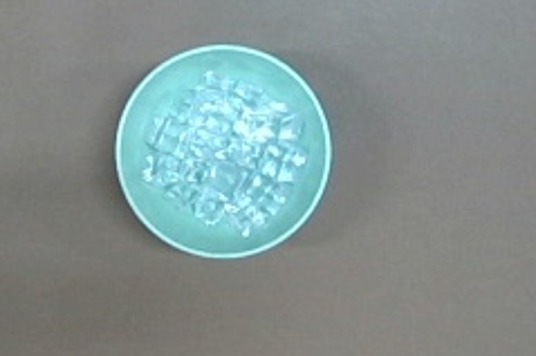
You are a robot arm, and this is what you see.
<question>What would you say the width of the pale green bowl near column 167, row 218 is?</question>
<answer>136 millimetres</answer>
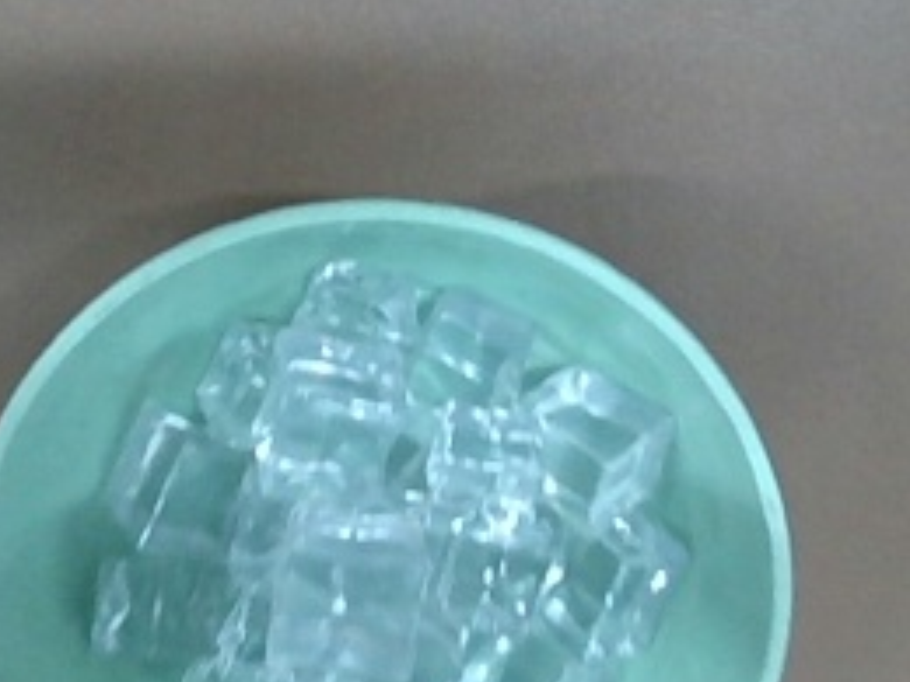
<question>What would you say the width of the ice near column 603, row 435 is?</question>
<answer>24 millimetres</answer>
